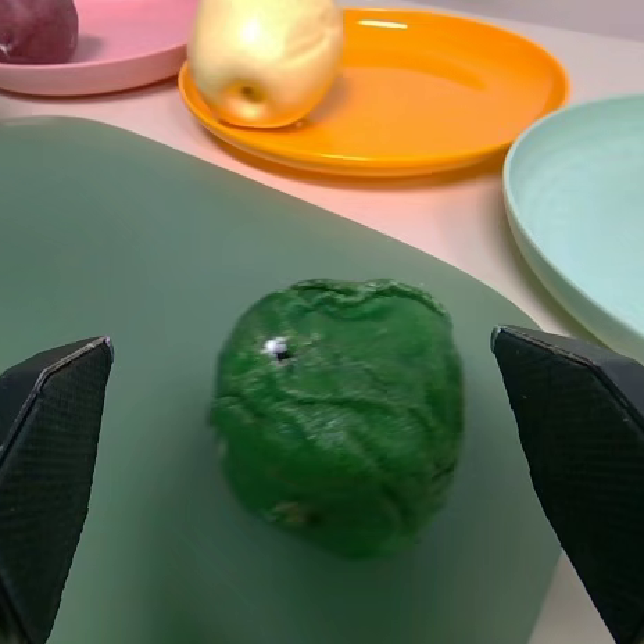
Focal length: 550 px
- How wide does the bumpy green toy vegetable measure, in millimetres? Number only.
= 51
